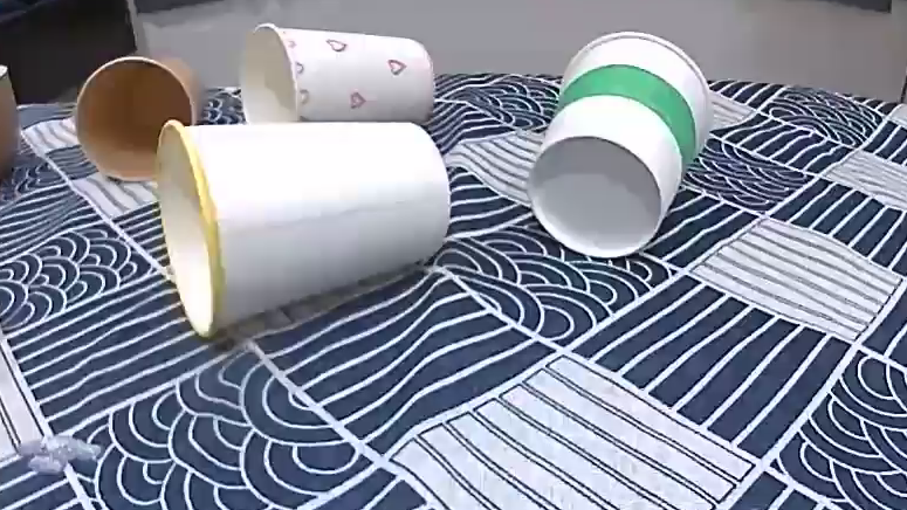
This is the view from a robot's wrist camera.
(1) After a quarter turn counterclockwise, is the yellow-rimmed white cup located at <270, 213> below or above the brown cup located at <121, 112>?
Solution: Above
(2) If you stood in front of the camera looking at it, would the brown cup located at <121, 112> be on your left?
Solution: No
(3) Cropping in from just one edge, from which edge, bottom or top, would the yellow-rimmed white cup located at <270, 213> survive longer than the heart-print cup located at <296, 75>?
Solution: Top
(4) Would the right arm have the shorter reach to the heart-print cup located at <296, 75>, if arms stood at the photo's left and right edges?
Solution: No
(5) Where would the yellow-rimmed white cup located at <270, 213> land, bottom or top, once the image is given a quarter-turn clockwise?
Solution: Top
